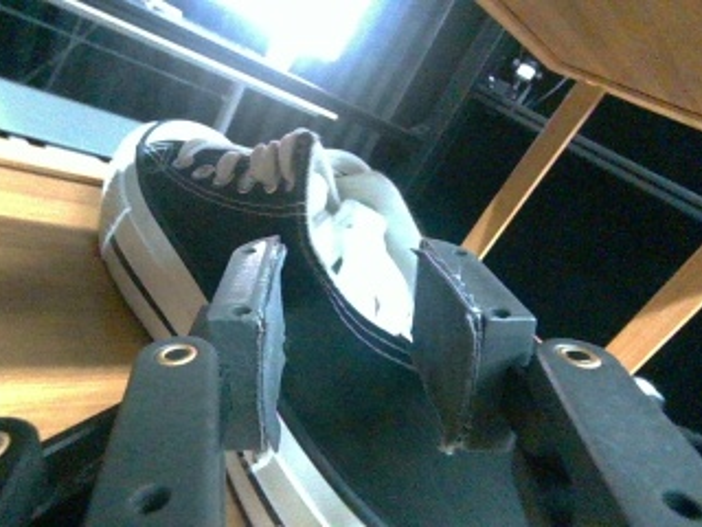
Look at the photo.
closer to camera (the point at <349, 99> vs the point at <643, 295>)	the point at <643, 295>
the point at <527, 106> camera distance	130.2 centimeters
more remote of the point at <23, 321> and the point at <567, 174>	the point at <567, 174>
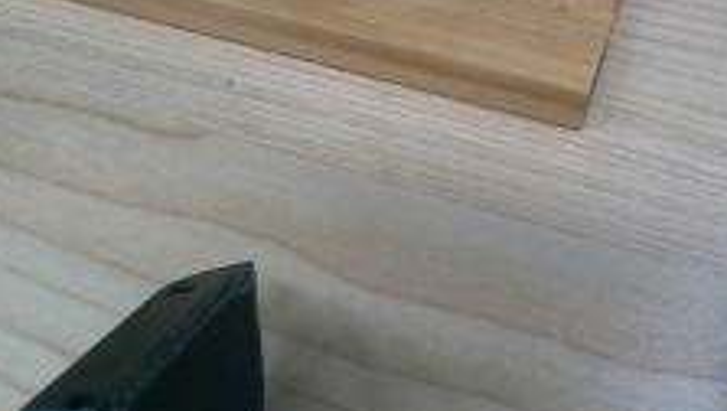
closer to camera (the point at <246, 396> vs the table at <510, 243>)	the point at <246, 396>
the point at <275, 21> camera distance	13.5 centimeters
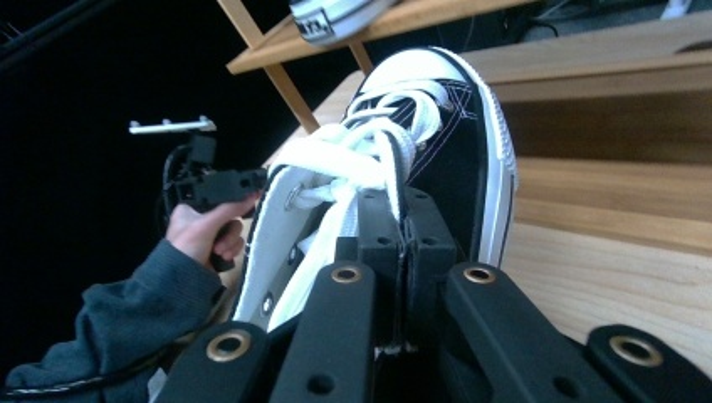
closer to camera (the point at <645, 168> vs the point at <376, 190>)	the point at <376, 190>
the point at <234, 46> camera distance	115.4 centimeters
